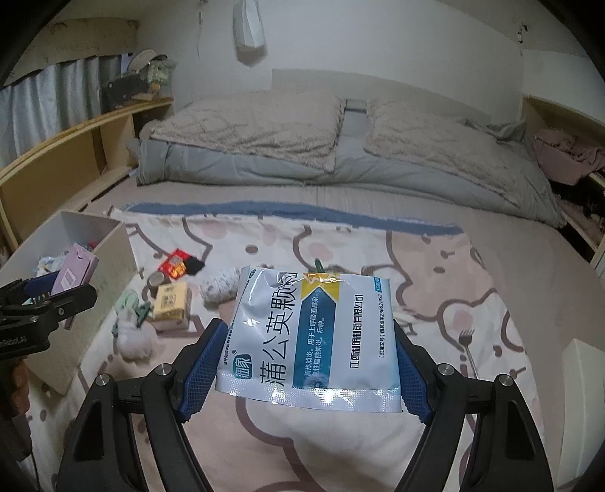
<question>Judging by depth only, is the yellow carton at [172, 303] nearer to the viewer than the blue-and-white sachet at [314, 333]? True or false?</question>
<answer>False</answer>
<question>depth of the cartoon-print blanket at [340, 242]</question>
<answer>44 cm</answer>
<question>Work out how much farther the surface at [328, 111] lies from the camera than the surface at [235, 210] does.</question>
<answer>25 cm</answer>
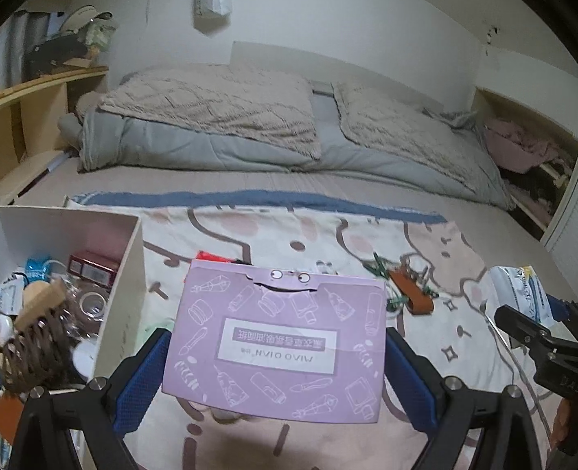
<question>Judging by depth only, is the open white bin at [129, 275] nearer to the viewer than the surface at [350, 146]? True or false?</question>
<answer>True</answer>
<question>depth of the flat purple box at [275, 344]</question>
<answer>10 cm</answer>
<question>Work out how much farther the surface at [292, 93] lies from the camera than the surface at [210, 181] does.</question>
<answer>18 cm</answer>
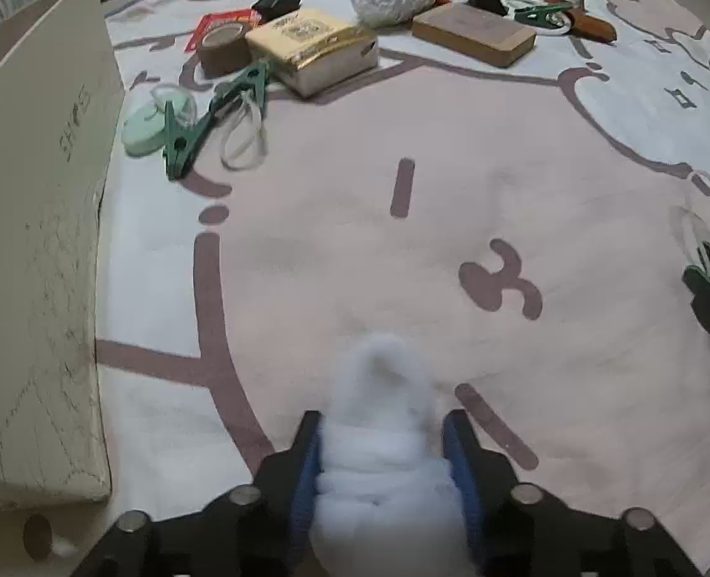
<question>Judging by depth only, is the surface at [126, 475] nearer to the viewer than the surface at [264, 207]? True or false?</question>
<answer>True</answer>
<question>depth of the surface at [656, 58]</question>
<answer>23 cm</answer>
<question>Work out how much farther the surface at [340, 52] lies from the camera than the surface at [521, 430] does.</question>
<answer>7 cm</answer>
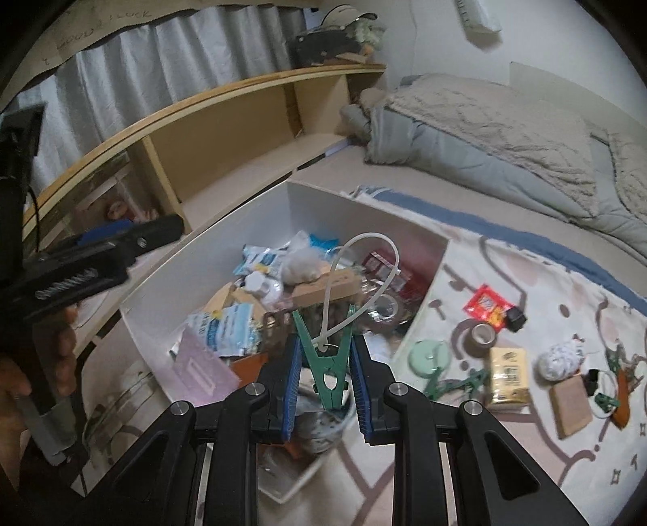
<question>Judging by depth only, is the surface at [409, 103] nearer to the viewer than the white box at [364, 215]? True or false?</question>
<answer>False</answer>
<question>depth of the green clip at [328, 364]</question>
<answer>11 cm</answer>
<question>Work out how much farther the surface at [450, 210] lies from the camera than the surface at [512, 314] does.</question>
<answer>18 cm</answer>
